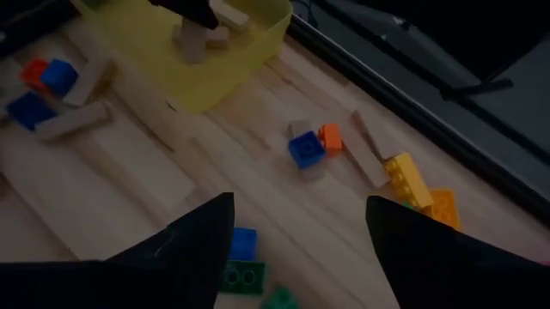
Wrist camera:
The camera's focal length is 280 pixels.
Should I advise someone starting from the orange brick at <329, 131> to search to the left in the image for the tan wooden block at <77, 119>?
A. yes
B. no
A
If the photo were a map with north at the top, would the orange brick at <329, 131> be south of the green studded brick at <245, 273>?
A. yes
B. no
B
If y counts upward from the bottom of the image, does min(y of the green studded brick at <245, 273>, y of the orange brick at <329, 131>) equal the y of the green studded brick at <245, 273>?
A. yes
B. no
A
